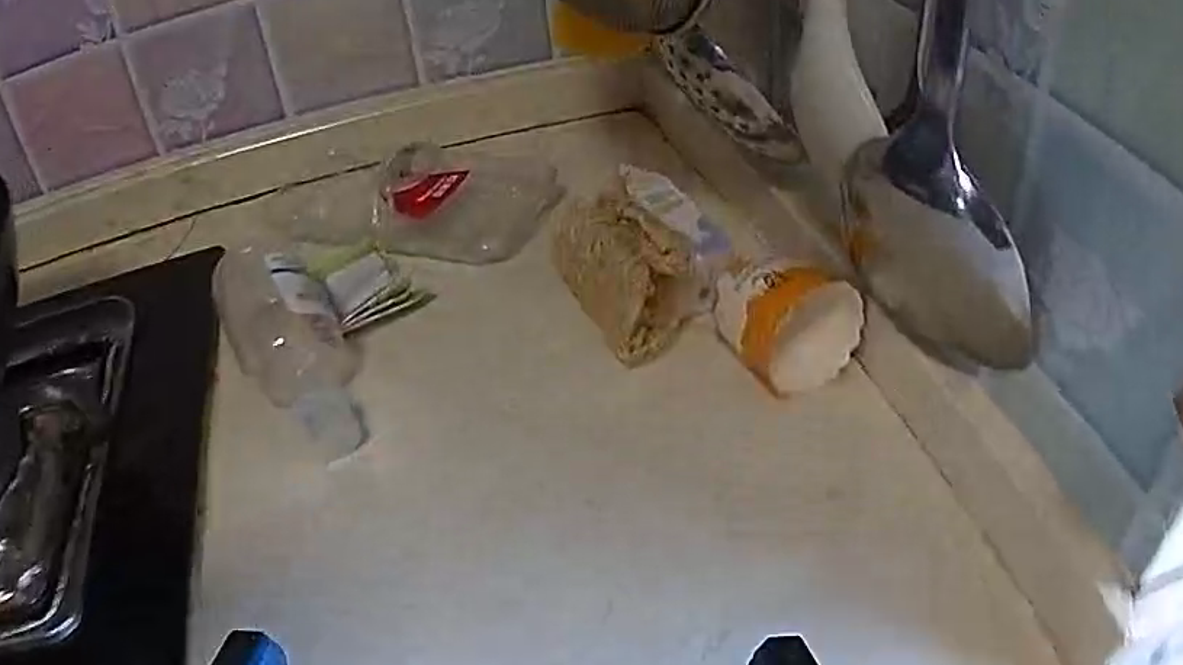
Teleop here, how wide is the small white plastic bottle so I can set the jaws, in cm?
Around 5.5 cm across.
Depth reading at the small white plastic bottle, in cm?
Somewhere near 43.8 cm.
